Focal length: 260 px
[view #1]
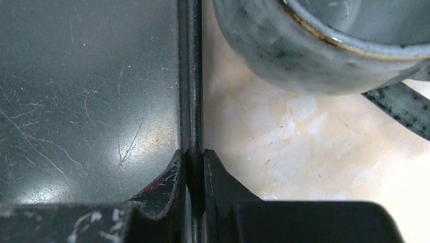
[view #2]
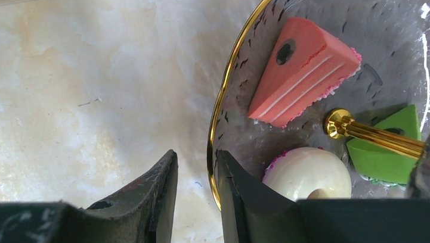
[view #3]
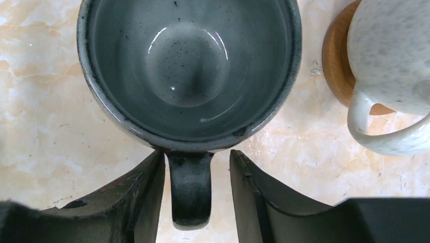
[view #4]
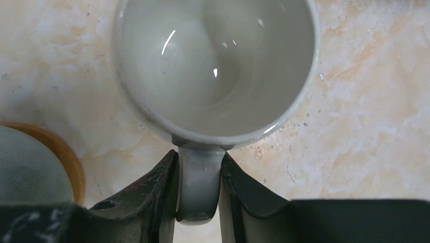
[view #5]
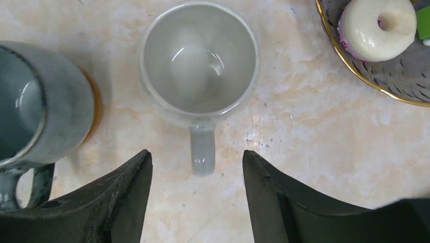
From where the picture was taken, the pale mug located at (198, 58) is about 25.8 centimetres away.
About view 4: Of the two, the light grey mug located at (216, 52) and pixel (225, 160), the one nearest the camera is pixel (225, 160).
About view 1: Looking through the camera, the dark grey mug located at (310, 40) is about 6.4 centimetres away.
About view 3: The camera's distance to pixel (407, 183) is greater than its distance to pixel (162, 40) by 6.5 centimetres.
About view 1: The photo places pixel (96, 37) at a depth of 14.6 centimetres.
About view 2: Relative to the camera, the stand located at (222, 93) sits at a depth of 17.6 centimetres.
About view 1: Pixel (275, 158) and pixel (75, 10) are 14.4 centimetres apart.
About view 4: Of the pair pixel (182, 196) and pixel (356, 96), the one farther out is pixel (356, 96).
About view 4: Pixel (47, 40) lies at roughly 16.6 centimetres from the camera.
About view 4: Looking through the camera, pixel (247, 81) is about 14.3 centimetres away.
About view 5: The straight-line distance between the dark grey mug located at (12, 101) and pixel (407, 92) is 38.3 centimetres.
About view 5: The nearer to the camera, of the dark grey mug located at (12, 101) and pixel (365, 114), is the dark grey mug located at (12, 101).
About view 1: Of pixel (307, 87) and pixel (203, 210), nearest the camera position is pixel (307, 87).
